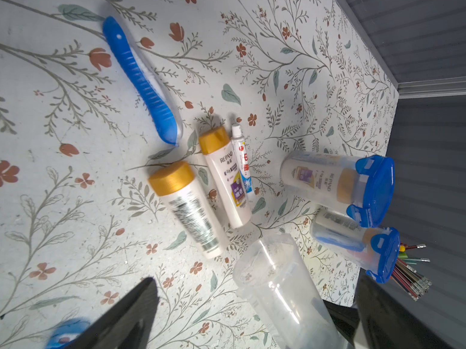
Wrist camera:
- What's the end-effector-frame vertical offset between the gripper's line and the blue toothbrush near 163,109?
- The blue toothbrush near 163,109 is 5.1 cm up.
- Is the pointing axis of your fingers within 5 cm of the small white labelled bottle near 175,182? True or false?
- False
- Determine the left-right offset of the blue toothbrush near 163,109 from the fingertips.
- Should be 8.4 cm left.
